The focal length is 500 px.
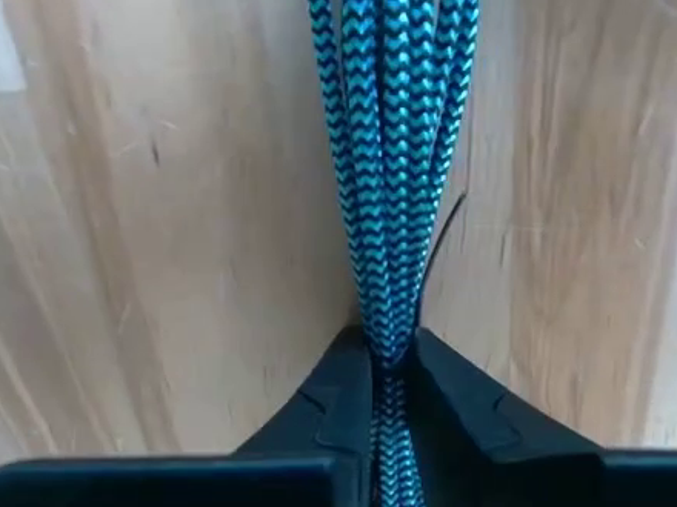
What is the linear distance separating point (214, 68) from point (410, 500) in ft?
0.310

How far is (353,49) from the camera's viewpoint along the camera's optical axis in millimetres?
81

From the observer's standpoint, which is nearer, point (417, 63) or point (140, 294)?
point (417, 63)

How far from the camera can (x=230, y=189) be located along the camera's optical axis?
98 mm

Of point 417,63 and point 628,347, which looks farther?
point 628,347

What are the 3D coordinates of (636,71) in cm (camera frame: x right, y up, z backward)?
(5.6, 3.4, -9.2)

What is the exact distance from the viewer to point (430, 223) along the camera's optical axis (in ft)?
0.297

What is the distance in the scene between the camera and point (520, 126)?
0.313 feet

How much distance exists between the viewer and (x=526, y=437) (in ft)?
0.198

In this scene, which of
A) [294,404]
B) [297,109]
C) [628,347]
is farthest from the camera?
[628,347]

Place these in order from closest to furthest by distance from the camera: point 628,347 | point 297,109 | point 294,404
point 294,404 < point 297,109 < point 628,347

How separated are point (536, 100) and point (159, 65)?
2.74 inches

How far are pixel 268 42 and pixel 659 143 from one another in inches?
3.07

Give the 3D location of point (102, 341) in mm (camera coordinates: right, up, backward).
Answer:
(-52, -19, -109)

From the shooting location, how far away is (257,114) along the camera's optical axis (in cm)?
9.3

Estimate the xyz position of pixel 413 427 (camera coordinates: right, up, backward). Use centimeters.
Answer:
(1.4, -3.2, -9.0)

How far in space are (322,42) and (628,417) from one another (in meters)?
0.114

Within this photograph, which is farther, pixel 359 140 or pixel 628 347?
pixel 628 347

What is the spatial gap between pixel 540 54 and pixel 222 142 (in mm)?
61

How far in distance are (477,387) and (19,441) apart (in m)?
0.109

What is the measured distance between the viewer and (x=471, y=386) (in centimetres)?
7.5

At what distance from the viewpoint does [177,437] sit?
4.68 inches

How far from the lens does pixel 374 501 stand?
0.104 m
